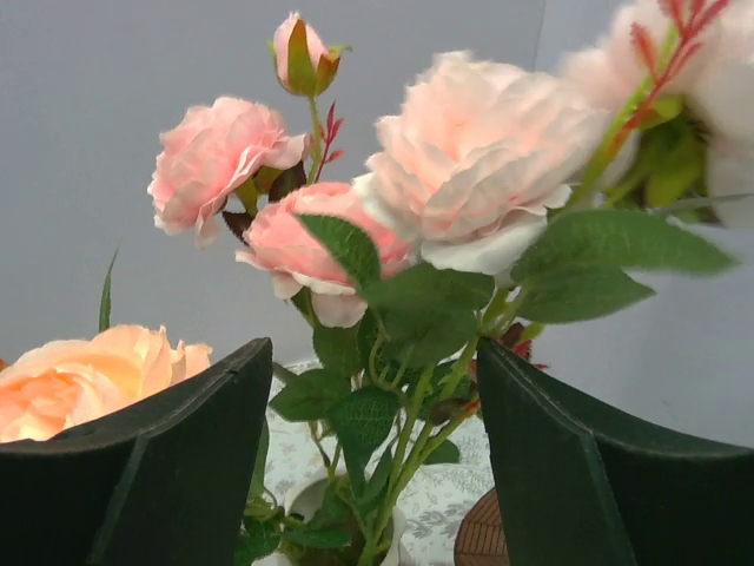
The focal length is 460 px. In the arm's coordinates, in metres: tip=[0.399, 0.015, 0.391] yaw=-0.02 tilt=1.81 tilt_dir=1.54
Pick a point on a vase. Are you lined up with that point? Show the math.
Vase: pixel (304, 498)
Where the gripper would land if lowered vertically: (386, 544)
Offset right in the picture ≈ -0.046 m
Offset up in the picture ≈ 0.029 m
Picture right, in the arm's axes = (cos(yaw), sin(yaw)) = (cos(-0.02), sin(-0.02)) = (1.000, -0.020)
Picture up, in the arm's axes = (-sin(yaw), cos(yaw)) = (0.020, 1.000)
Move = offset right * picture right + offset up * picture up = -0.046 * (1.000, -0.020) + 0.029 * (0.020, 1.000) = (-0.045, 0.030) m
New position = tip + move = (0.399, 0.015) + (-0.045, 0.030) = (0.354, 0.045) m
Distance to move = sqrt((-0.045)^2 + 0.030^2) = 0.054 m
Lined up (within 0.02 m)? 0.054 >= 0.02, so no
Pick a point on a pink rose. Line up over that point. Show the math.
Pink rose: pixel (284, 250)
Where the gripper would land if lowered vertically: (386, 544)
Offset right in the picture ≈ -0.033 m
Offset up in the picture ≈ 0.040 m
Picture right, in the arm's axes = (cos(yaw), sin(yaw)) = (cos(-0.02), sin(-0.02)) = (1.000, -0.020)
Picture up, in the arm's axes = (-sin(yaw), cos(yaw)) = (0.020, 1.000)
Move = offset right * picture right + offset up * picture up = -0.033 * (1.000, -0.020) + 0.040 * (0.020, 1.000) = (-0.032, 0.041) m
New position = tip + move = (0.399, 0.015) + (-0.032, 0.041) = (0.367, 0.056) m
Distance to move = sqrt((-0.032)^2 + 0.041^2) = 0.052 m
Lined up before the move (within 0.02 m)? 0.052 >= 0.02, so no
